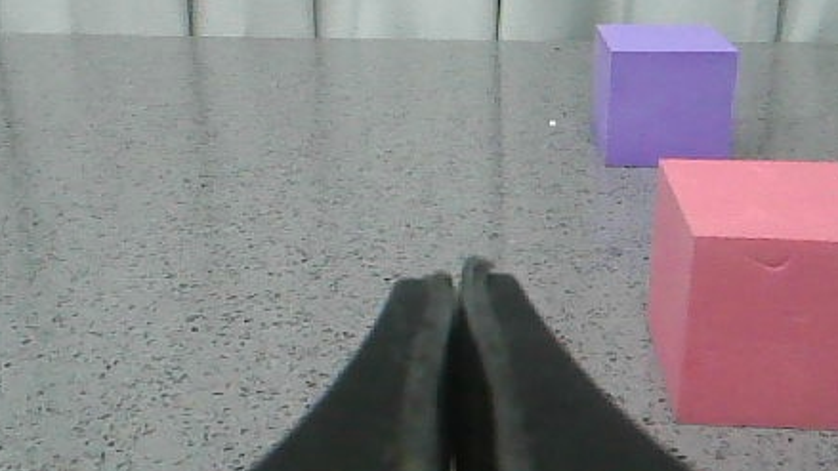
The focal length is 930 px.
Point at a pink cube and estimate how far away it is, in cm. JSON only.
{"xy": [781, 260], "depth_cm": 25.3}
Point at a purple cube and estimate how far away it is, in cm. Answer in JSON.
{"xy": [667, 77], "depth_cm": 45.3}
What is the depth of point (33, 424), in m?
0.273
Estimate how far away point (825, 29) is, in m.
0.717
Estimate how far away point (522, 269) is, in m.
0.363
